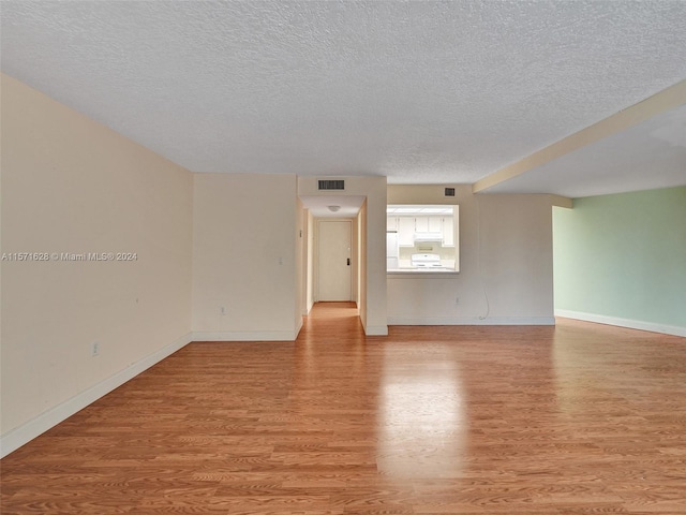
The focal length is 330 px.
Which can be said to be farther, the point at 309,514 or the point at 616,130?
the point at 616,130

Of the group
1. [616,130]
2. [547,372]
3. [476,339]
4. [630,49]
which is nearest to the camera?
[630,49]

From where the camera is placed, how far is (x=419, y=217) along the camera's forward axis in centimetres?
777

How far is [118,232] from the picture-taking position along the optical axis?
310 centimetres

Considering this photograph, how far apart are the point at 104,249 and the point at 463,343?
437 cm

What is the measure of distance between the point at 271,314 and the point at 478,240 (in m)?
3.80

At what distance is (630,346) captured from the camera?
4.50 metres

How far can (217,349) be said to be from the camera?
14.2 feet

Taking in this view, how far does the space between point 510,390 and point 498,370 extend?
536mm

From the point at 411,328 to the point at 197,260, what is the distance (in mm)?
3561

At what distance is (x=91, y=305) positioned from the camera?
9.05 ft

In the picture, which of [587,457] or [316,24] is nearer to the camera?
[316,24]

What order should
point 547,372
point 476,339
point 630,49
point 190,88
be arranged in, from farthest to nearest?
point 476,339 > point 547,372 > point 190,88 > point 630,49

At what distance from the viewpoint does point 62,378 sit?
2.46m

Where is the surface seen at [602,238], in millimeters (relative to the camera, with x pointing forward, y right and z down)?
(6020, 4786, -345)

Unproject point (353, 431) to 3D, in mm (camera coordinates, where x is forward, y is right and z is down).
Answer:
(2277, 71, 1213)

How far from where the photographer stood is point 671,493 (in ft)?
5.55

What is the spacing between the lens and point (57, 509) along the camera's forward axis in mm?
1583

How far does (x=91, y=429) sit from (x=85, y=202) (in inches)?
69.1

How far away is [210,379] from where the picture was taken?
3270 mm

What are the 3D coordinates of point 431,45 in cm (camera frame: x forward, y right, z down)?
(181, 49, -117)

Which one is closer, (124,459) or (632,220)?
(124,459)

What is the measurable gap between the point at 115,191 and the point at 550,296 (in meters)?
6.64
